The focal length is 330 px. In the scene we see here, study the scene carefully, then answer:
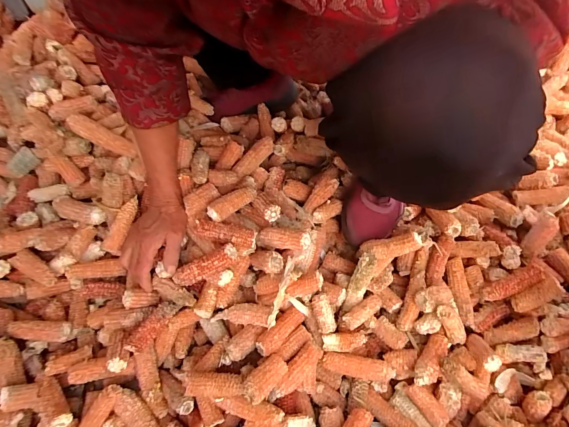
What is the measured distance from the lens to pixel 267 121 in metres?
0.672

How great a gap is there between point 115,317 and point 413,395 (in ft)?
1.501

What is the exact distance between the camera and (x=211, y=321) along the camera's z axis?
1.706ft

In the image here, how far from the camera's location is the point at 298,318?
51.0 cm

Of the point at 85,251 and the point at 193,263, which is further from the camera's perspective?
the point at 85,251

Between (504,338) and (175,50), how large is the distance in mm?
637

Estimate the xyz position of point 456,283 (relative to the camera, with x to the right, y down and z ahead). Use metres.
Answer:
(0.293, 0.118, 0.547)

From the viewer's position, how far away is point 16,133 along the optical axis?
685 mm

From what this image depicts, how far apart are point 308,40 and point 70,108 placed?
1.825 feet

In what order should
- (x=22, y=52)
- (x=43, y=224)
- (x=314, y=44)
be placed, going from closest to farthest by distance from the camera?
(x=314, y=44) → (x=43, y=224) → (x=22, y=52)

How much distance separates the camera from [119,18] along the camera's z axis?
32.9 cm

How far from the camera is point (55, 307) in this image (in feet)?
1.767

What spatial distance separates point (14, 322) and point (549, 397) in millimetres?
798

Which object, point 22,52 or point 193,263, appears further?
point 22,52

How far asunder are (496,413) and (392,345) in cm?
17.7

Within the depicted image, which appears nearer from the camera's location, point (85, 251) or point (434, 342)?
point (434, 342)

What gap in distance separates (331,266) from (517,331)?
0.312 m

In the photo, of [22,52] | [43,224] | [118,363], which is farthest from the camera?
[22,52]

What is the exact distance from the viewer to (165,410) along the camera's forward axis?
489mm

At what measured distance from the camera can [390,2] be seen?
6.44 inches

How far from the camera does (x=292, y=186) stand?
0.590 meters

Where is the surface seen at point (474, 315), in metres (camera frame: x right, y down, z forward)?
(0.321, 0.171, 0.541)

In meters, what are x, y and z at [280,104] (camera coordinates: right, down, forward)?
(-0.005, -0.234, 0.707)
